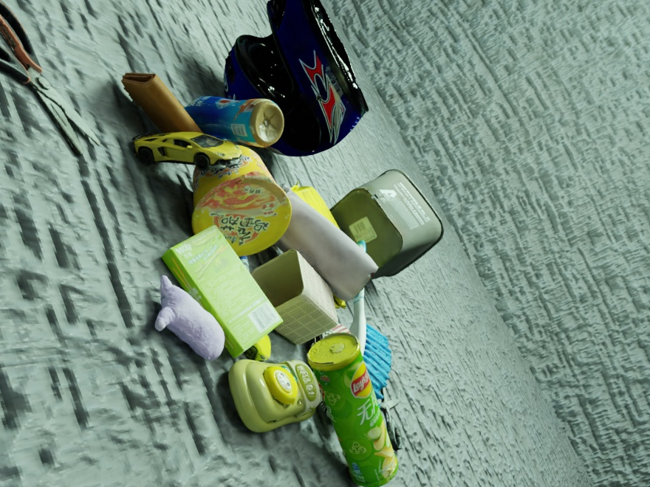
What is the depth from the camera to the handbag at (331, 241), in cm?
108.7
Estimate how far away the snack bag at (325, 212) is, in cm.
124.1
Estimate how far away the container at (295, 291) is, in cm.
100.1
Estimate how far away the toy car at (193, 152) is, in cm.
90.1
